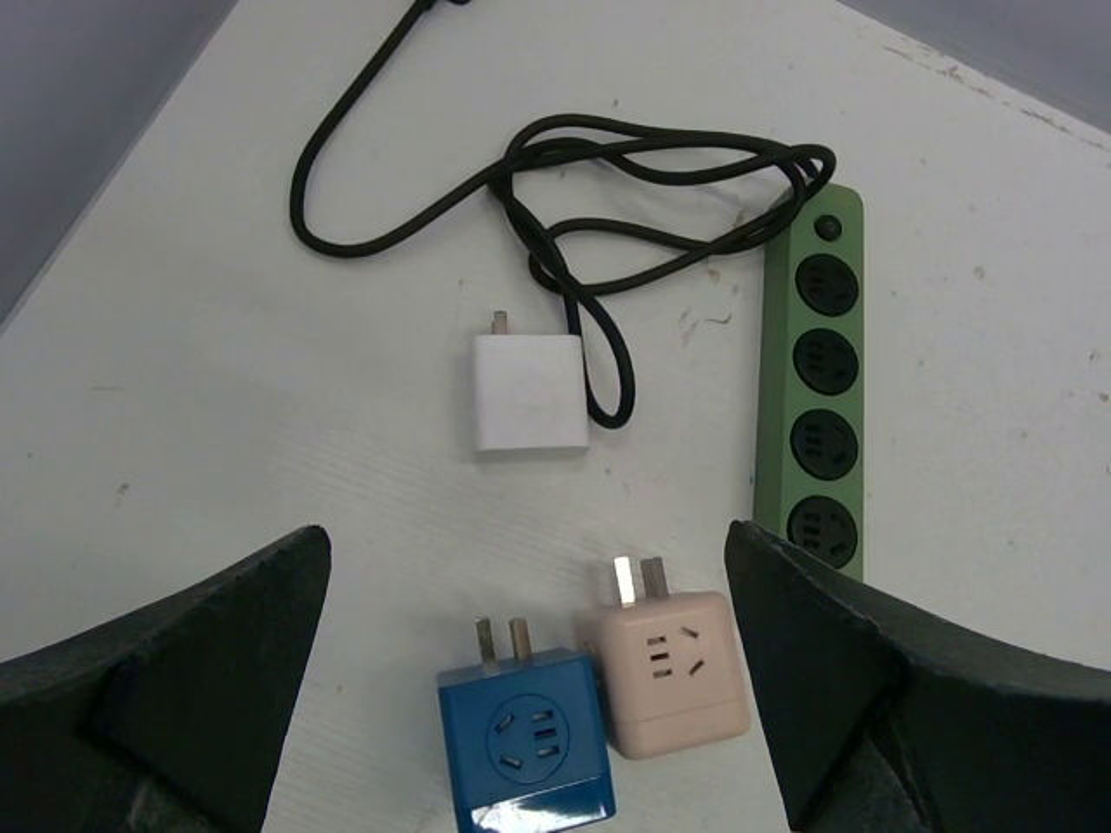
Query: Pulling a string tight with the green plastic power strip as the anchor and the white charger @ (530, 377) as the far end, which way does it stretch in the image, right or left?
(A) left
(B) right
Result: A
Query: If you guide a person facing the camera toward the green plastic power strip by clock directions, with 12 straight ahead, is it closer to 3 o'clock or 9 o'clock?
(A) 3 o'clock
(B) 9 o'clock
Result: B
